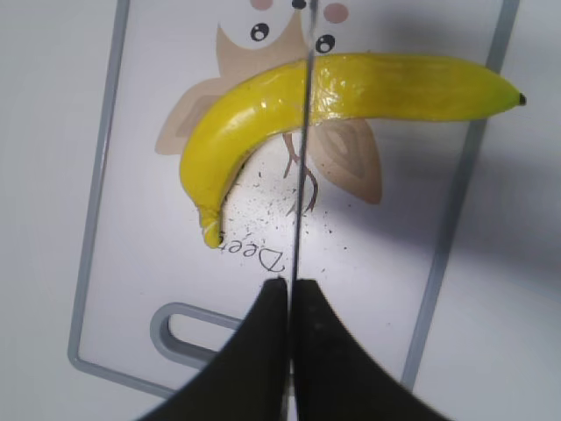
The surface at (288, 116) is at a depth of 0.221 m.
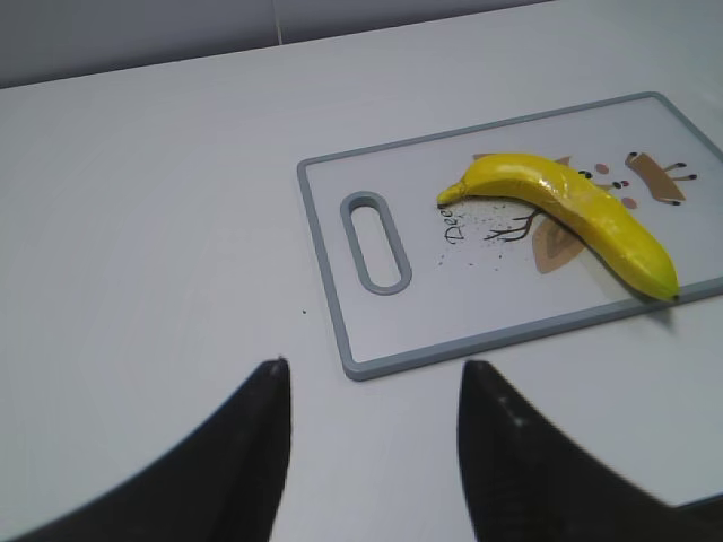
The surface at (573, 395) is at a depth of 0.359 m.
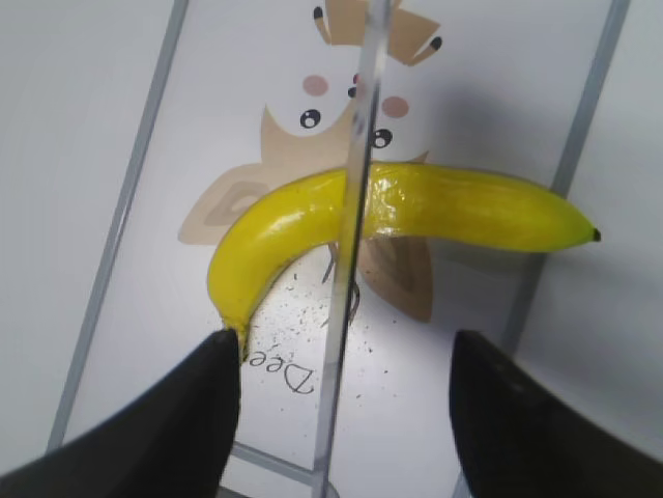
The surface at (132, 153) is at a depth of 0.284 m.
